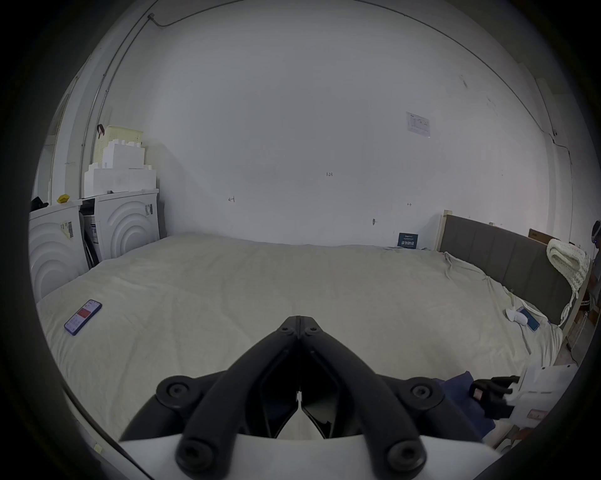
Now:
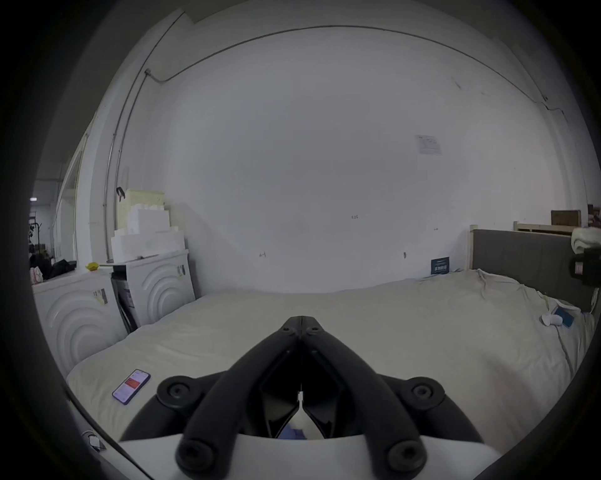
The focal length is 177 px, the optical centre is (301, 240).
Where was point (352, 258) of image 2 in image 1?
[320, 214]
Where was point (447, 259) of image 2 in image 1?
[416, 236]
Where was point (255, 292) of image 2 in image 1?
[220, 236]
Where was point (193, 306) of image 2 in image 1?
[157, 244]
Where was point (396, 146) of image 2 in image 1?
[385, 117]
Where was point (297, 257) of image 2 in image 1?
[265, 205]
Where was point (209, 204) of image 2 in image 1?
[186, 145]
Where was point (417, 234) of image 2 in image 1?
[389, 204]
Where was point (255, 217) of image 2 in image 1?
[230, 160]
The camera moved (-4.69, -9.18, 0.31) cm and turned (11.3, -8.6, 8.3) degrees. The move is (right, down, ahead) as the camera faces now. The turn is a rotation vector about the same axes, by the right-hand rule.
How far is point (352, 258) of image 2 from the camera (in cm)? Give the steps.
In image 1: (320, 214)
Lens distortion: small
Corrected for the turn = (320, 214) rotated by (-11.3, 8.6, -8.3) degrees = (346, 244)
Parallax in y = 244 - 258 = -14 px
Pixels from centre = 244 - 240 = 4 px
Depth = (focal length * move down - pixels from centre * move ahead) / parallax = (177 * (-9.18) - 4 * 0.31) / (-14) = (-1624.86 - 1.24) / (-14) = -1626.1 / (-14) = 116.1 cm
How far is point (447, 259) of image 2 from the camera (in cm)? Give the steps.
In image 1: (416, 236)
Lens distortion: too large to triangulate
Depth by eye ~ 102.9 cm
